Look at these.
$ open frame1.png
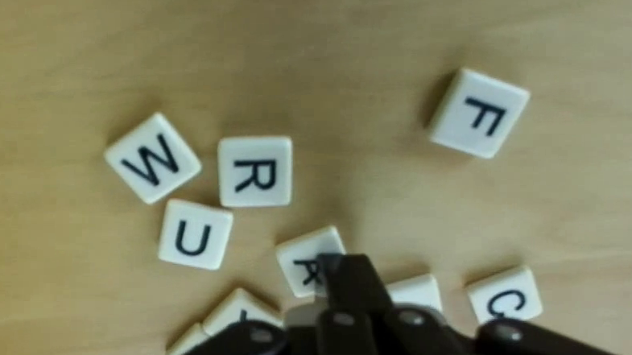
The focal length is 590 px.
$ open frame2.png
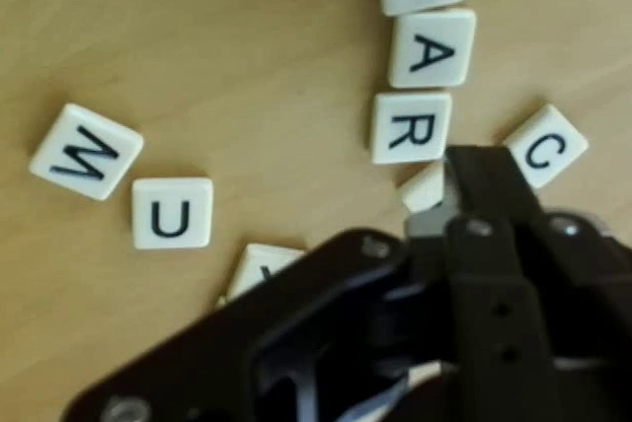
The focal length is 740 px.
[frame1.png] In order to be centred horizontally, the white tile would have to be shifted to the left.
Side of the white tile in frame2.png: left.
